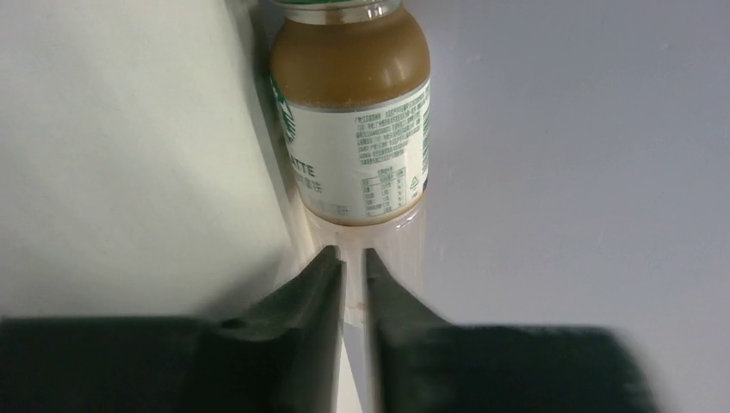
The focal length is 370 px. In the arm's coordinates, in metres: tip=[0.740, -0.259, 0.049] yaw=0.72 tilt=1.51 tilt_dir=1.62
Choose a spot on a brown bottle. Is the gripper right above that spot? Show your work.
Brown bottle: at (350, 60)
Where the gripper would land: (303, 252)
Gap right in the picture: about -0.053 m (measured in the arm's xy plane; from this camera angle, the point appears right of the landing spot)
Gap up in the picture: about 0.055 m
Picture right, in the arm's axes = (cos(yaw), sin(yaw)) = (cos(0.72), sin(0.72)) = (0.752, 0.659)
Picture up, in the arm's axes = (-sin(yaw), cos(yaw)) = (-0.659, 0.752)
Move = gap right * picture right + gap up * picture up = -0.053 * (0.752, 0.659) + 0.055 * (-0.659, 0.752) = (-0.076, 0.006) m
New position = tip + move = (0.740, -0.259) + (-0.076, 0.006) = (0.664, -0.253) m
Distance to move = sqrt((-0.076)^2 + 0.006^2) = 0.076 m
Lined up (within 0.02 m)? 0.076 >= 0.02, so no
